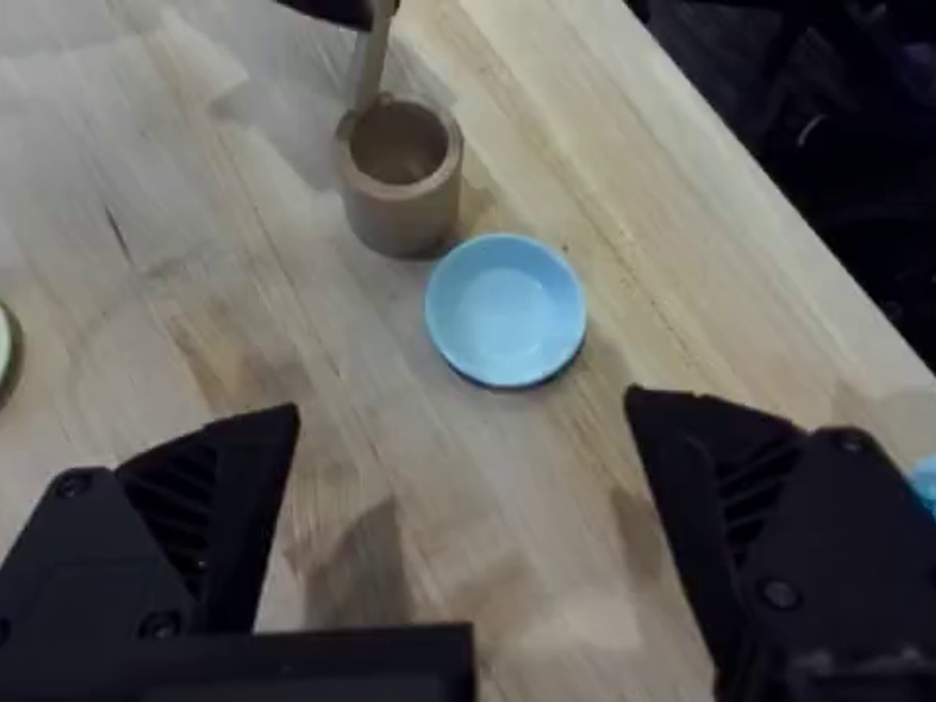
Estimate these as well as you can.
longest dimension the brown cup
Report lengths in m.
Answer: 0.074
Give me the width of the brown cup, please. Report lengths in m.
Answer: 0.052
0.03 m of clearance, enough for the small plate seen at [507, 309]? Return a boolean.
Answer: False
